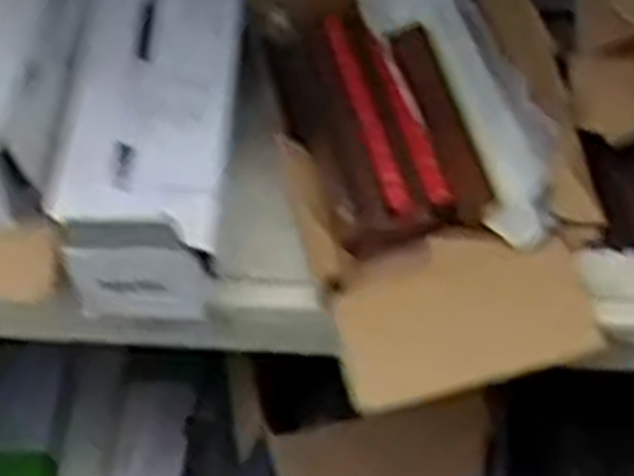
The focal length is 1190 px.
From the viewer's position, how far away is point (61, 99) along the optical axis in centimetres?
72.2

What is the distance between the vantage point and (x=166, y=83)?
0.756m

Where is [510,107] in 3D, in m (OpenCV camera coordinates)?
(0.125, -0.084, 0.758)

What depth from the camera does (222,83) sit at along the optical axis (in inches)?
30.01

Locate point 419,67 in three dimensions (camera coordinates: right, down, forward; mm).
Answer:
(68, -114, 788)

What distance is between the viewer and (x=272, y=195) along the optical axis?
747mm

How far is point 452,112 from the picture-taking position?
76.6 cm

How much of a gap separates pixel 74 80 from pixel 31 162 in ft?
0.251

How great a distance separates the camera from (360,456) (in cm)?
104.0

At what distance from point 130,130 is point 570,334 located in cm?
29.6

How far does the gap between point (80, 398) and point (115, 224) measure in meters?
0.708

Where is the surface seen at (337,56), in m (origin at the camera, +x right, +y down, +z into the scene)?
(0.014, -0.123, 0.806)

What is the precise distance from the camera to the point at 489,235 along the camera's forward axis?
0.732 meters

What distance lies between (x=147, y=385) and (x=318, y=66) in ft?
2.092

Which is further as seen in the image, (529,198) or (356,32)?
(356,32)

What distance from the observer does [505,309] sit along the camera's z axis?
723 millimetres

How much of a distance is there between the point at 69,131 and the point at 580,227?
318 millimetres

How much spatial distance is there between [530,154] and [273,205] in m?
0.164

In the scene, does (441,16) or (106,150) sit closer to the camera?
(106,150)

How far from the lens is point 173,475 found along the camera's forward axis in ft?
4.230
